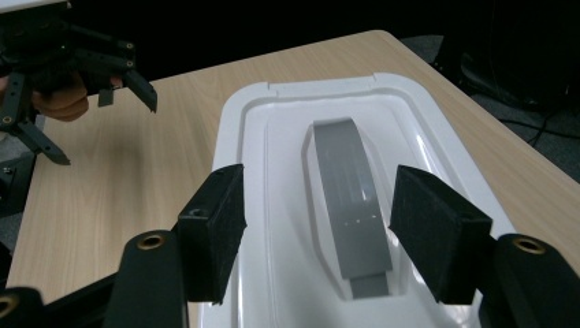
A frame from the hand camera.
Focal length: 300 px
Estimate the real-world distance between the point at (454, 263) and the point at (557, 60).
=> Around 65 inches, point to point.
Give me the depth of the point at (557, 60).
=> I'd estimate 49 inches.
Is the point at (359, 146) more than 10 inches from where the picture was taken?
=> No
